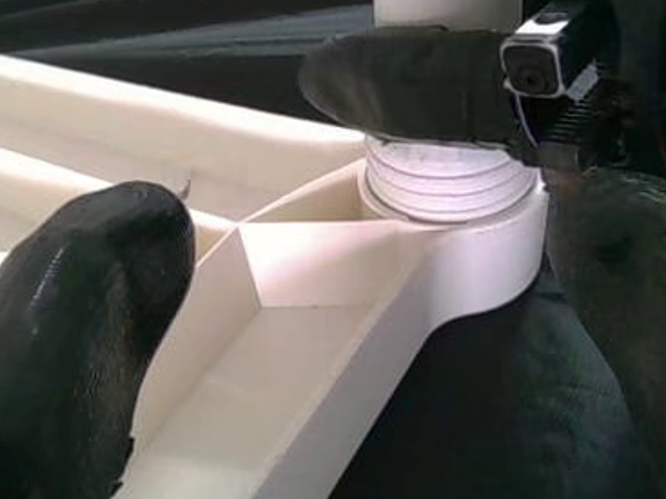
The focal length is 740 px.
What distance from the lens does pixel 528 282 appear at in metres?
0.23

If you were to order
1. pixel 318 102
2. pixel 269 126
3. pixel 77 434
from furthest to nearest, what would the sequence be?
pixel 269 126, pixel 318 102, pixel 77 434

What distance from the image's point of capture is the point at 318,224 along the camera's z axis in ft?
0.69

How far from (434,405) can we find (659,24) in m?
0.12

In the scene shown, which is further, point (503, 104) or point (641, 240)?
point (503, 104)

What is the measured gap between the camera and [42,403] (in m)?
0.06

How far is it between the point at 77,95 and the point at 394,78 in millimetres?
194

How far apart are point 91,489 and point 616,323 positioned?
0.06 meters

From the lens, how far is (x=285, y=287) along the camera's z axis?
0.739ft

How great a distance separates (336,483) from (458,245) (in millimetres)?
71

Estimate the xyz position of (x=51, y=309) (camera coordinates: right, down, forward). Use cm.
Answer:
(-2.5, 0.5, 6.7)

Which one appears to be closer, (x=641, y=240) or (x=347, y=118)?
(x=641, y=240)

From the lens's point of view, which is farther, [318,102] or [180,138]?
[180,138]

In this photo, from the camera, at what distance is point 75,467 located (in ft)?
0.21

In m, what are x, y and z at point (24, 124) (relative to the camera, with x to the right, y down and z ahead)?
(-0.146, -0.059, 0.345)

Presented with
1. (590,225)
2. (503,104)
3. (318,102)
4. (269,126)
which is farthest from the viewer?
(269,126)

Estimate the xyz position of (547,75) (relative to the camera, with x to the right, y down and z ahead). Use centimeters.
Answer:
(4.0, -3.3, 13.9)

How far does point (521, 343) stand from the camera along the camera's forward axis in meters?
0.22

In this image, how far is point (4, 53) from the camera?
0.44 meters

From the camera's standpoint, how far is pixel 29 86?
33.6cm

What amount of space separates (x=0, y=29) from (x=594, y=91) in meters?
0.44

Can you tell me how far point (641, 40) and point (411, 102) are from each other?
0.06 meters

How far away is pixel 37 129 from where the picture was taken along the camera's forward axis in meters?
0.34
